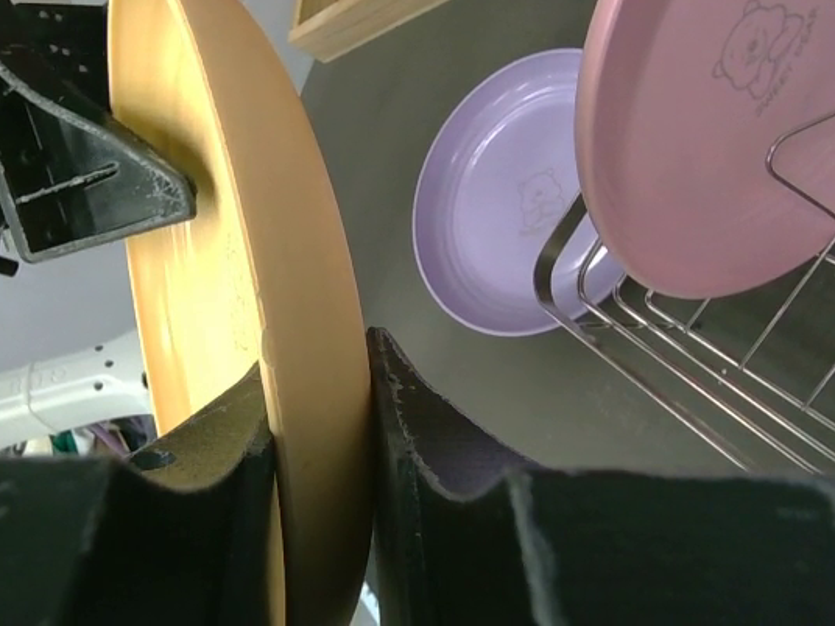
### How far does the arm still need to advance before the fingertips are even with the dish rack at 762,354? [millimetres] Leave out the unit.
78

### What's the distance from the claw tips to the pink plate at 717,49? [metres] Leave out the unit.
0.191

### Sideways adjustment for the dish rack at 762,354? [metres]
right by 0.212

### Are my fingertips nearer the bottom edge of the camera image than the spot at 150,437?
no

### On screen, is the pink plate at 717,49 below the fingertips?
no

